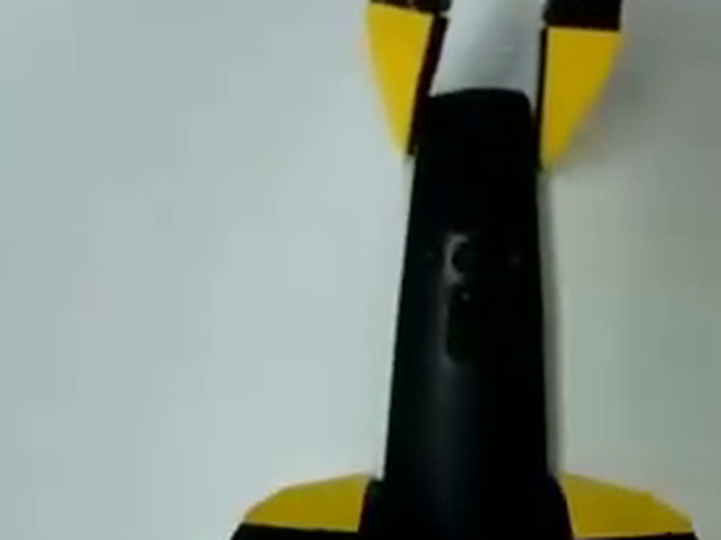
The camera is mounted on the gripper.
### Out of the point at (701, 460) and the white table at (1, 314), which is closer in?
the point at (701, 460)

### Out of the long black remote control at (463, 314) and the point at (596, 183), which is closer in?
the long black remote control at (463, 314)

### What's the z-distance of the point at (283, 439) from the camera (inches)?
5.9 in.

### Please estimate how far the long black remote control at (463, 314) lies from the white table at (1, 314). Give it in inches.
About 7.2 in apart.

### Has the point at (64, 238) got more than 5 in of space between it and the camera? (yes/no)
Yes

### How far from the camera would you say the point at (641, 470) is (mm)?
124 mm.

